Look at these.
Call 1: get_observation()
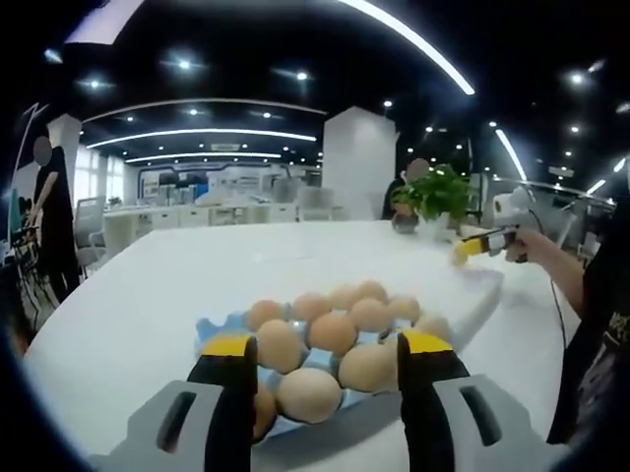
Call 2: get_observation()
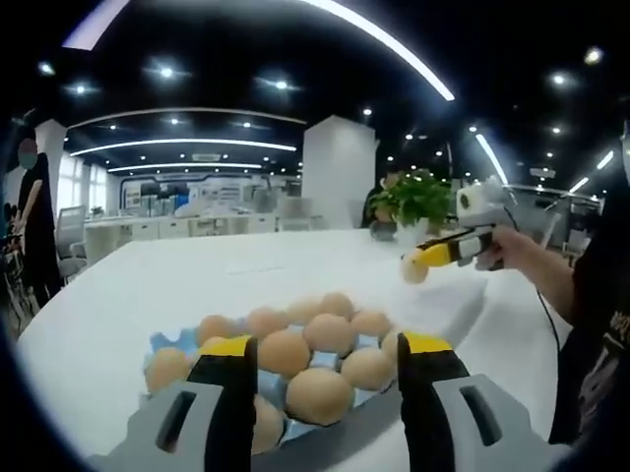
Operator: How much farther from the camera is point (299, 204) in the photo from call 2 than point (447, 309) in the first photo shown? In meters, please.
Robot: 2.969 m
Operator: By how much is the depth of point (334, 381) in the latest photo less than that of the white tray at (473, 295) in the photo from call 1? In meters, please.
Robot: 0.157 m
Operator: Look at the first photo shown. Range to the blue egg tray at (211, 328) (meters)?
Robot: 0.179 m
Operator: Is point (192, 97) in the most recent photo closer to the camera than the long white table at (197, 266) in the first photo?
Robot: No
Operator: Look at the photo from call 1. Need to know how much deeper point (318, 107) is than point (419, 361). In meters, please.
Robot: 3.572 m
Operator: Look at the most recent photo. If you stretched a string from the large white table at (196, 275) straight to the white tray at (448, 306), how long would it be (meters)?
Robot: 0.490 m
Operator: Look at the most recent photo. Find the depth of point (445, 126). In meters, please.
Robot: 3.213 m
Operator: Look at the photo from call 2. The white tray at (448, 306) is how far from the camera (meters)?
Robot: 0.251 m
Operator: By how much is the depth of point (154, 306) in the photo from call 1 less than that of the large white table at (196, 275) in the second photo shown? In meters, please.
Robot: 0.174 m
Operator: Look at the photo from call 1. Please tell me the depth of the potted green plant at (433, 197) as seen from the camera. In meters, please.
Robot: 0.751 m
